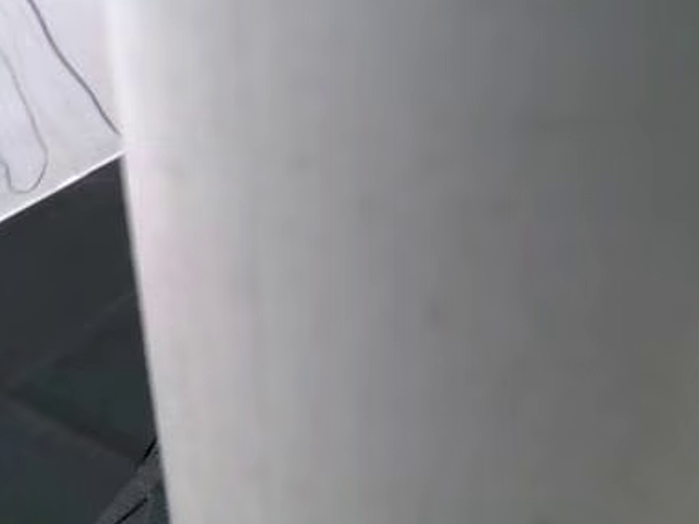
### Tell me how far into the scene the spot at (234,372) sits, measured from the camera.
The camera is 2.0 inches from the spot at (234,372).

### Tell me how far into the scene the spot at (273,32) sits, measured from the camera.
That's 1.7 inches.

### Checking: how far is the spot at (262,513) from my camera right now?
2.1 inches from the camera.

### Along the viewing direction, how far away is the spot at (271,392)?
About 2.0 inches from the camera.

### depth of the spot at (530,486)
It's 2.0 inches away.

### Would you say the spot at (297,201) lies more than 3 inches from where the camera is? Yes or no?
no

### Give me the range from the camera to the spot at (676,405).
Approximately 1.9 inches.

